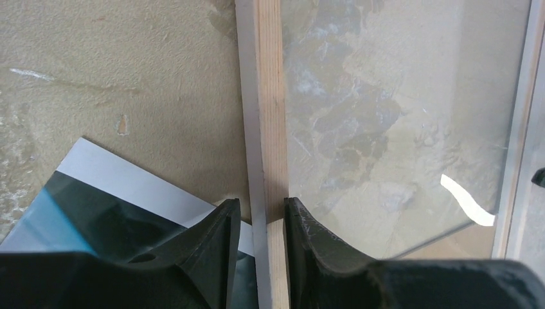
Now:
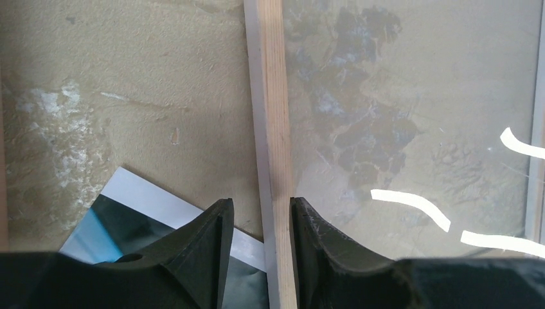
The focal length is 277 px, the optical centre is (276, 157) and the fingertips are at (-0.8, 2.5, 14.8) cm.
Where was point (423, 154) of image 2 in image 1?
[406, 137]
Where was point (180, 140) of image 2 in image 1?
[130, 130]
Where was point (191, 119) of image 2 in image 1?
[142, 103]
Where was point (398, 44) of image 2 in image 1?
[384, 14]
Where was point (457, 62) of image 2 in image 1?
[443, 36]
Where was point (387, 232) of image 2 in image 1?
[368, 219]
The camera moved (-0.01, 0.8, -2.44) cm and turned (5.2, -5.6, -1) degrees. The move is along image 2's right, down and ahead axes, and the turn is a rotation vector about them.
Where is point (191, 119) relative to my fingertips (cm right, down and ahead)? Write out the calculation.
In image 1: (142, 103)
Lens distortion: small
Corrected for the turn = (142, 103) rotated by (-5.2, 5.6, 1) degrees = (176, 128)
Shift in x = 176 - 191 = -15 px
Pixels from centre = 176 - 276 = -100 px
Depth = (focal length * move right - pixels from centre * move ahead) / shift = (277 * (-0.01) - (-100) * (-2.44)) / (-15) = (-2.77 - 244) / (-15) = -246.77 / (-15) = 16.5 cm
Right of the camera = (x - centre x) * depth / focal length = (191 - 276) * 16.5 / 277 = -5.1 cm
Down from the camera = (y - centre y) * depth / focal length = (119 - 157) * 16.5 / 277 = -2.3 cm
From the fingertips = (right, down, depth) - fingertips = (-5.1, -2.3, 16.5) - (-0.8, 2.5, 14.8) = (-4.3, -4.8, 1.7) cm
Between the fingers? no
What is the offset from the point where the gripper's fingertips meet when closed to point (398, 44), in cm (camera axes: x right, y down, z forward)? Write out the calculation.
In image 1: (384, 14)
Lens distortion: small
Corrected for the turn = (384, 14) rotated by (-5.2, 5.6, 1) degrees = (413, 41)
Shift in x = 413 - 398 = 15 px
Pixels from centre = 413 - 276 = 137 px
Depth = (focal length * move right - pixels from centre * move ahead) / shift = (277 * (-0.01) - 137 * (-2.44)) / 15 = (-2.77 - (-334.28)) / 15 = 331.51 / 15 = 22.1 cm
Right of the camera = (x - centre x) * depth / focal length = (398 - 276) * 22.1 / 277 = 9.7 cm
Down from the camera = (y - centre y) * depth / focal length = (44 - 157) * 22.1 / 277 = -9.0 cm
From the fingertips = (right, down, depth) - fingertips = (9.7, -9.0, 22.1) - (-0.8, 2.5, 14.8) = (10.5, -11.5, 7.3) cm
Between the fingers? no
